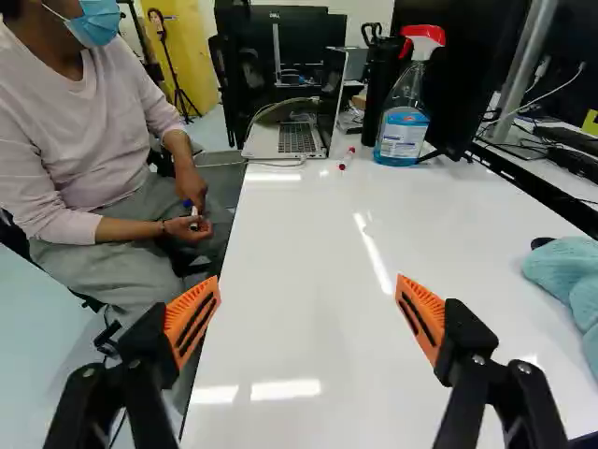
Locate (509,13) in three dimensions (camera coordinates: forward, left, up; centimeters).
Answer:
(33.5, -32.3, 35.1)

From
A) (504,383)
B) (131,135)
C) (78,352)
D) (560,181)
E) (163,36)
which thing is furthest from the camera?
(163,36)

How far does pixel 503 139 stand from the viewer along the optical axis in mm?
688

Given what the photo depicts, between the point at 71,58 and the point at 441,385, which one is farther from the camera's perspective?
the point at 71,58

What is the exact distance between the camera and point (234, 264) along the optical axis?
0.957 ft

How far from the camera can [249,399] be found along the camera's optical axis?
18.0cm

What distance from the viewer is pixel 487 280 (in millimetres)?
290

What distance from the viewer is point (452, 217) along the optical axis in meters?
0.395

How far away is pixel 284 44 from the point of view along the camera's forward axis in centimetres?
150.7

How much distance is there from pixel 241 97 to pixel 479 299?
4.716ft

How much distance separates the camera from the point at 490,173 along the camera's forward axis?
53.7 centimetres

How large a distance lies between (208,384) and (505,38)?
63.3 cm

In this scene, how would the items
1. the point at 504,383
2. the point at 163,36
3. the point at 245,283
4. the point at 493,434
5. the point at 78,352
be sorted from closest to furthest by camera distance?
the point at 504,383 < the point at 493,434 < the point at 245,283 < the point at 78,352 < the point at 163,36

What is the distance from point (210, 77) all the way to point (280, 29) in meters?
3.216

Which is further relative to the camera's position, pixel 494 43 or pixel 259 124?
pixel 259 124

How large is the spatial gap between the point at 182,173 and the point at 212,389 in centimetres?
58.1

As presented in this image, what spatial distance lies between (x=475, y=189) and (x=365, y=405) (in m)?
0.488

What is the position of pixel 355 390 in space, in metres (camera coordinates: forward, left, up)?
(0.189, -0.041, -0.134)

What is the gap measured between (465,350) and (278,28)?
194.8cm

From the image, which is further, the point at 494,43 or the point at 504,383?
the point at 494,43

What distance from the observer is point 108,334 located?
0.890m

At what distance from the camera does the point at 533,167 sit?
1.813 ft

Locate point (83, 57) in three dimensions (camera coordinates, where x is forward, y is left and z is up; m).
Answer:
(0.460, 0.488, 0.382)
